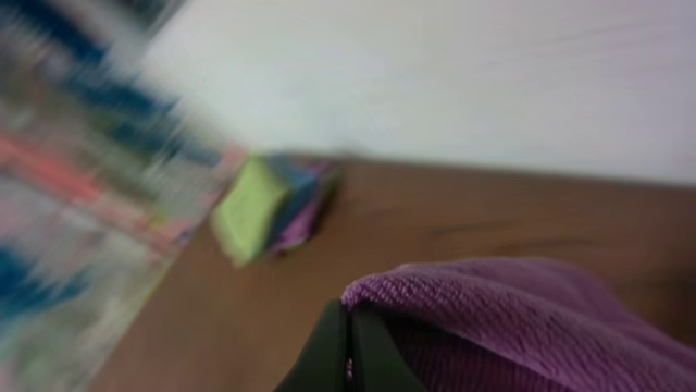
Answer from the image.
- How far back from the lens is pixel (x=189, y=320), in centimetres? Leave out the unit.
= 72.7
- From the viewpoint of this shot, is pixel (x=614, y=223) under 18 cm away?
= no
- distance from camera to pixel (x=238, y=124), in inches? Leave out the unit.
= 39.0
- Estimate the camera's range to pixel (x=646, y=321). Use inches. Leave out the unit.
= 10.7
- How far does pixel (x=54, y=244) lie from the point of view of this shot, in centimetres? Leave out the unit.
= 93.5
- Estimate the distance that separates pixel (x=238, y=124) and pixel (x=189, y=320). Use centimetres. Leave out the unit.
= 52.8
